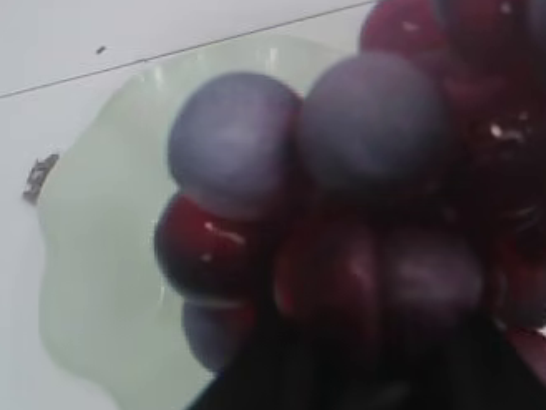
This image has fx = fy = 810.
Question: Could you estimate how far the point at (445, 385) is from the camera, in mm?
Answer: Approximately 89 mm.

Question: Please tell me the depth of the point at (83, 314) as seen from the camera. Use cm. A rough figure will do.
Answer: Estimated at 43 cm.

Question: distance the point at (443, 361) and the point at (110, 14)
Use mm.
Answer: I'd say 457 mm.

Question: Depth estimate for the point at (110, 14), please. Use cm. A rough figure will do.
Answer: Approximately 51 cm.

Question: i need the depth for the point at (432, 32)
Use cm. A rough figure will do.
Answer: Depth: 12 cm.

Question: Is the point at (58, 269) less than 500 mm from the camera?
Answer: yes

